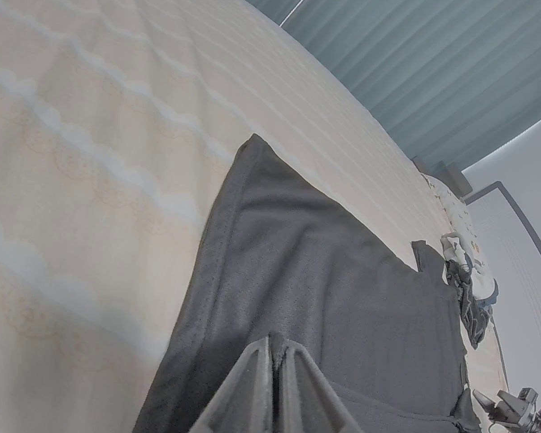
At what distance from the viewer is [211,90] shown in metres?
0.24

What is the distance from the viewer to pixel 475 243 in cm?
94.6

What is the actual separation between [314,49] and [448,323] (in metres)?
1.47

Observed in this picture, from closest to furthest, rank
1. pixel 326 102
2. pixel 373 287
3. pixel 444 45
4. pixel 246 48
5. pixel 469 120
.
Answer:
pixel 373 287
pixel 246 48
pixel 326 102
pixel 444 45
pixel 469 120

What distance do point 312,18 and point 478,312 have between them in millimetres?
1553

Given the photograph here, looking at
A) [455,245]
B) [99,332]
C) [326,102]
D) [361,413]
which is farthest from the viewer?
[455,245]

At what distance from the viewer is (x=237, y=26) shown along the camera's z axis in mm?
459

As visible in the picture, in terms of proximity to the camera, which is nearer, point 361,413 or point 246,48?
point 361,413

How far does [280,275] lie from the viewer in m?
0.16

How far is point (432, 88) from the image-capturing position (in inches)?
47.82

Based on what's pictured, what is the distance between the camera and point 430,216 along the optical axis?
31.63 inches

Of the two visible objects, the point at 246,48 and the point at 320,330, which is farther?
the point at 246,48

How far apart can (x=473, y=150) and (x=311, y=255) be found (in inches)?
82.68

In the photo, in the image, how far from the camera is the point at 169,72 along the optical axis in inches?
8.11

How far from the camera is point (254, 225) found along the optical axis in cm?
17.1

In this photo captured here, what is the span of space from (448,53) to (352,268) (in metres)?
1.67

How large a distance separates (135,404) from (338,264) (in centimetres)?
19.0

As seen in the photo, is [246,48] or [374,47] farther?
[374,47]

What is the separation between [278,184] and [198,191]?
78mm

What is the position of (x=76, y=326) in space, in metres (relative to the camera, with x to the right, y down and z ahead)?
(-0.086, 0.047, 0.078)

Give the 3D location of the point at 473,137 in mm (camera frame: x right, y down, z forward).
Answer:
(1543, -623, 1374)

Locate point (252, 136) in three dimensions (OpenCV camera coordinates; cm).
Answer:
(-1.8, -7.8, 22.3)

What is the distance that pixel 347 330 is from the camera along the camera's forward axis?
0.585 feet
